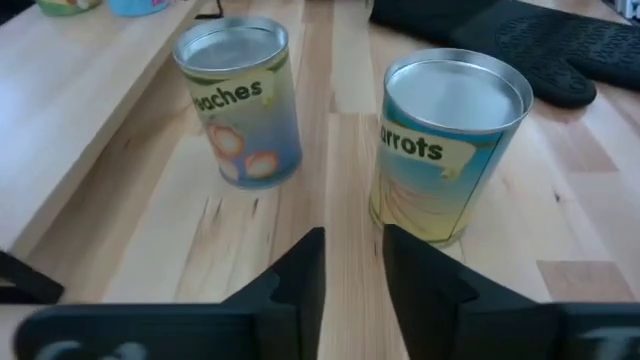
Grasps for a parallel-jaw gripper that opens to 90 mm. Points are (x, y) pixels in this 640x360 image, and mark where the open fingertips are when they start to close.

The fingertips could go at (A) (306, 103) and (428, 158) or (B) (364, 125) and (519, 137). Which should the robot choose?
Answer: B

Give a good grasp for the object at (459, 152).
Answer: [[361, 117], [529, 157]]

